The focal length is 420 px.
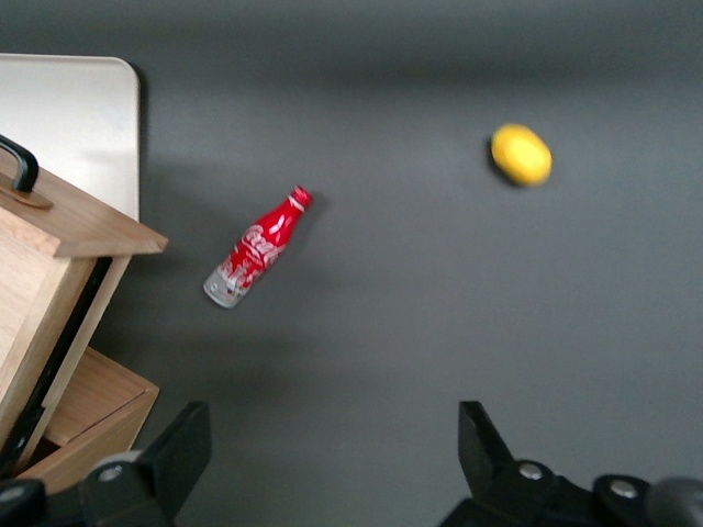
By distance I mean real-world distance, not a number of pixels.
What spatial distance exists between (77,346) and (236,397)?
0.875 feet

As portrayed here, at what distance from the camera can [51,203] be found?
0.340m

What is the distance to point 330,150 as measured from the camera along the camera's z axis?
0.578 meters

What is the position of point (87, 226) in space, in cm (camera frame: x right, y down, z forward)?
(-22.1, -3.1, 34.5)

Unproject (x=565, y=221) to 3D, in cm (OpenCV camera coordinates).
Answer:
(28.2, -5.8, 56.9)

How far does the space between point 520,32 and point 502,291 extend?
0.343 m

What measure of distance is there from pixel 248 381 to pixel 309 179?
1.005 ft

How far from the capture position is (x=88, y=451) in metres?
0.502

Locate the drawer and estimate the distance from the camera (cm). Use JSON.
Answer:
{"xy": [108, 426], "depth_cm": 52.7}

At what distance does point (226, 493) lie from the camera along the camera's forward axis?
64.2cm

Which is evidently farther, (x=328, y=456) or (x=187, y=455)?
(x=328, y=456)

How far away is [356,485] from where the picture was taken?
0.629m

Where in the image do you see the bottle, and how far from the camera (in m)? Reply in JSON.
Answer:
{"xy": [256, 264], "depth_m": 0.564}

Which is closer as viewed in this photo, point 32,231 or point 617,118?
point 32,231

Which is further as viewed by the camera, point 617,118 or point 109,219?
point 617,118

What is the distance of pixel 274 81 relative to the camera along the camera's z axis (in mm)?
572

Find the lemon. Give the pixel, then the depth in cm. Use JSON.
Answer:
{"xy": [521, 155], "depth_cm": 52.4}

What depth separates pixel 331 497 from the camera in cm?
63.3

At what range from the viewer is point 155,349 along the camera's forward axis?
2.048ft

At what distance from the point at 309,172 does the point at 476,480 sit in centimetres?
50.9
